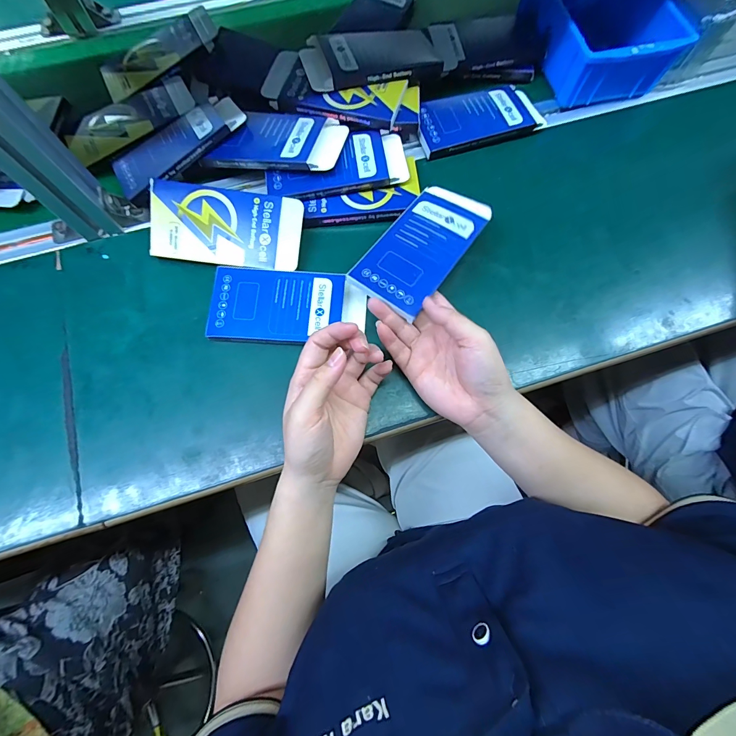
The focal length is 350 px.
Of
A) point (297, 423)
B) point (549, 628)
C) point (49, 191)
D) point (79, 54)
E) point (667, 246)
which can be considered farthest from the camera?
point (79, 54)

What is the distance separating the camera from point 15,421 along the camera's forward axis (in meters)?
0.33

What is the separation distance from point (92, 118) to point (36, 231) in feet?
0.51

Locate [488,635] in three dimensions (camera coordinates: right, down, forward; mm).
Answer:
(71, 158, 206)

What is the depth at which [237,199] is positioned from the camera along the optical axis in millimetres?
364

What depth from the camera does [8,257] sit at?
38.3cm

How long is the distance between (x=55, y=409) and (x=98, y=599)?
1.011 ft

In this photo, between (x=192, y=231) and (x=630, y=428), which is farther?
(x=630, y=428)

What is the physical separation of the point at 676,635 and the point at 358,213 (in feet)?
1.33

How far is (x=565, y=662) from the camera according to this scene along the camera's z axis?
178 millimetres

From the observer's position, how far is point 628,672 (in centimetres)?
16.3

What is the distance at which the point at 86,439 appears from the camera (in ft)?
1.07

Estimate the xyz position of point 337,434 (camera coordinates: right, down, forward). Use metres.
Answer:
(-0.026, 0.057, 0.301)

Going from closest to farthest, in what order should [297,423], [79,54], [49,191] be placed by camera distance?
[297,423]
[49,191]
[79,54]

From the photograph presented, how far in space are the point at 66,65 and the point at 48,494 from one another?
0.58 metres

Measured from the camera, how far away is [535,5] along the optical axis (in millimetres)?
452

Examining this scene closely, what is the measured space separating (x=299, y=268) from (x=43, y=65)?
1.614ft

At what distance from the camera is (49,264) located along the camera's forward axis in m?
0.38

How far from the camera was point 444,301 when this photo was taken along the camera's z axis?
0.33 meters

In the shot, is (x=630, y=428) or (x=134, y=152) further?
(x=630, y=428)

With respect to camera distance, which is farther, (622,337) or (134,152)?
(134,152)

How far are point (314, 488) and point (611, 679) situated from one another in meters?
0.21

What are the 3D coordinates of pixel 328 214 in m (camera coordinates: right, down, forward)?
(-0.044, -0.169, 0.384)
